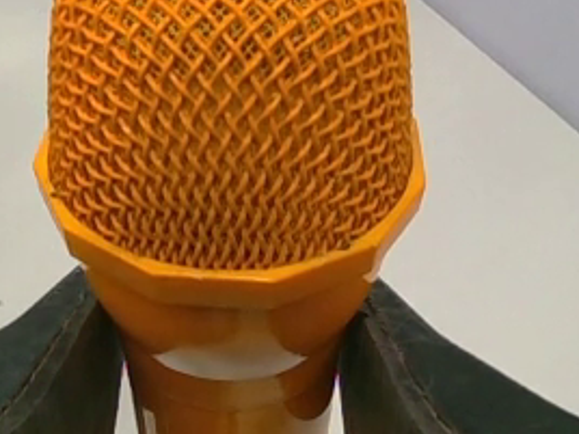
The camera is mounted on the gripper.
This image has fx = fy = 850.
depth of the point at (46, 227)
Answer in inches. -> 22.1 inches.
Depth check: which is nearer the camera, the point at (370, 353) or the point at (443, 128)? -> The point at (370, 353).
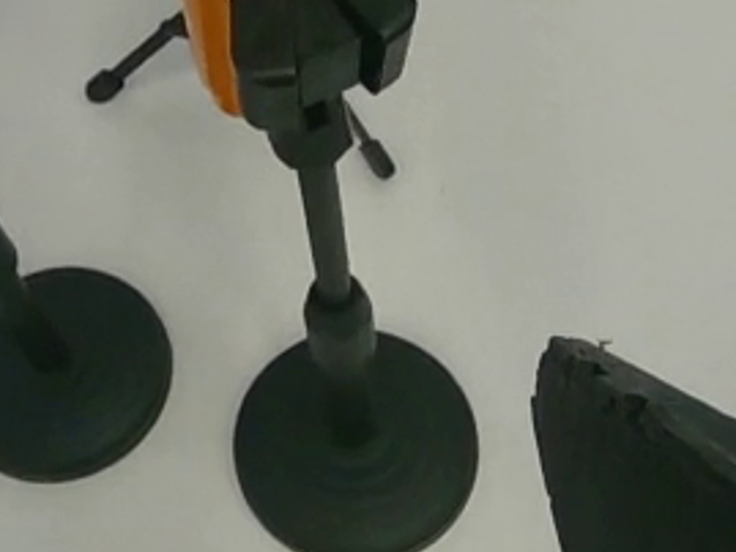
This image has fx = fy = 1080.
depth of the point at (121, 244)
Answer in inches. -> 21.7 inches.
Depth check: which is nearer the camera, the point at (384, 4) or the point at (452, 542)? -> The point at (384, 4).
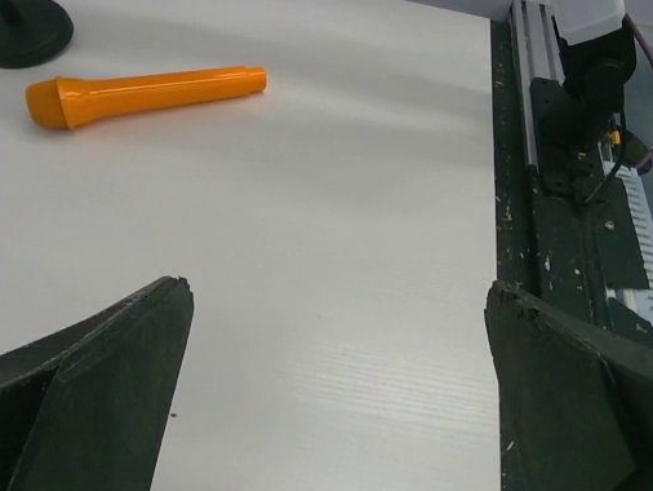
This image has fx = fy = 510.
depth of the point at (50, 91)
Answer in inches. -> 18.6 inches.
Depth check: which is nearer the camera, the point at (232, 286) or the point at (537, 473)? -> The point at (537, 473).
